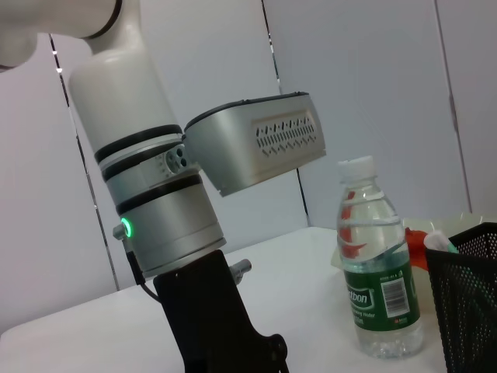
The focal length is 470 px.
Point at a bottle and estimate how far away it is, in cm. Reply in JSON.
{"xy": [378, 270], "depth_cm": 40.6}
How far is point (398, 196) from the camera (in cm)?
74.9
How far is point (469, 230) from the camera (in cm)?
37.4
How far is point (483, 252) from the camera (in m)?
0.385
